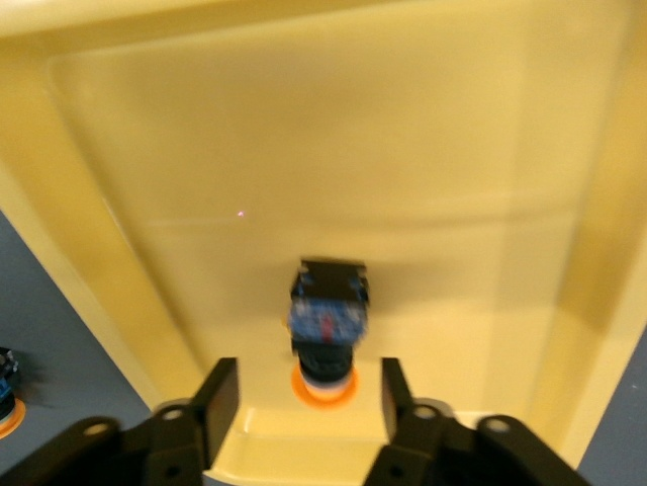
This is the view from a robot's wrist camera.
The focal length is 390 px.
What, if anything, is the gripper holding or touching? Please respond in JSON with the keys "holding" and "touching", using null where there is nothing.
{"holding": null, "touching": null}
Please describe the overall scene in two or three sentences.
A yellow tray or bin with raised sides rests on a grey surface, and a small black and blue component with an orange ring at one end is in it. A similar component is partly visible on the grey surface at the left edge. Two black gripper fingers extend into the view from the bottom.
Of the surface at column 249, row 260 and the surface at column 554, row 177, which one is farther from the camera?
the surface at column 249, row 260
